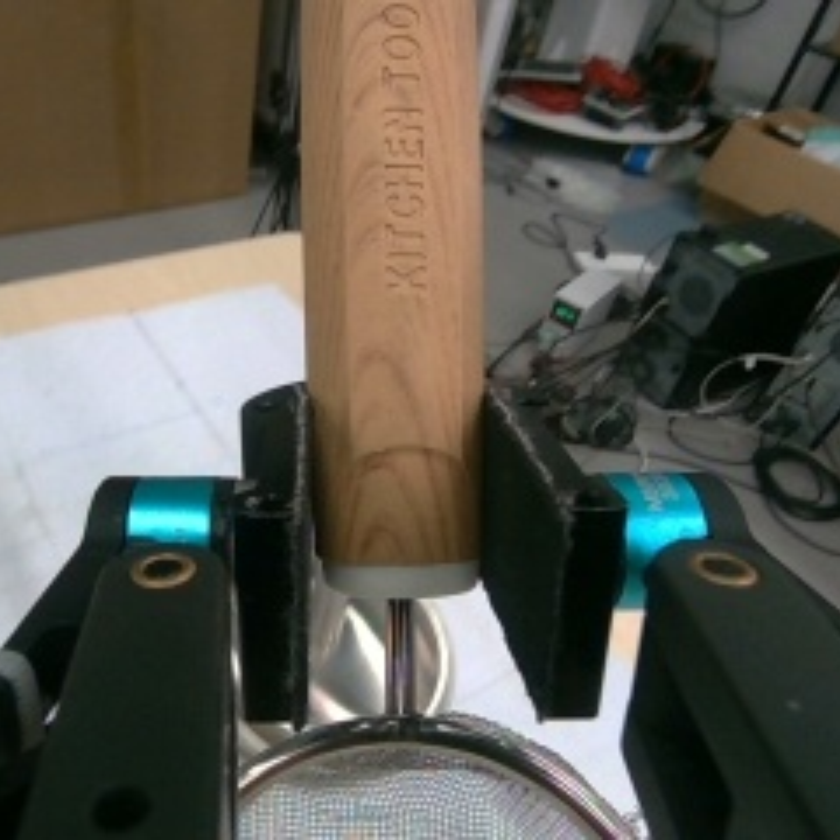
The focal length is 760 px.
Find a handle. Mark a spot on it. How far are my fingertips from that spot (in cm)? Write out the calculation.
Where the fingertips would meet: at (374, 463), depth ≈ 11.2 cm
Handle: at (390, 141), depth ≈ 9.1 cm
Forward = object depth − fingertip depth = 9.1 − 11.2 = -2.1 cm
Right of the fingertips ≈ 0.0 cm
Down from the fingertips ≈ -4.0 cm
Straight-line distance = √(forward² + right² + down²) = √((-2.1)² + 0.0² + (-4.0)²) = 4.5 cm
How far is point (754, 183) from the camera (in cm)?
241.7
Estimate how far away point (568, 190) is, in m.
2.580
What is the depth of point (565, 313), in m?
1.719
